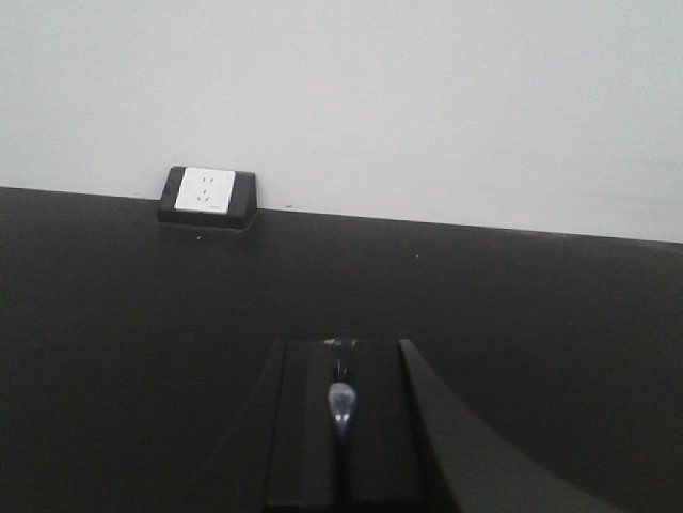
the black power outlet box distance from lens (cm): 86.2
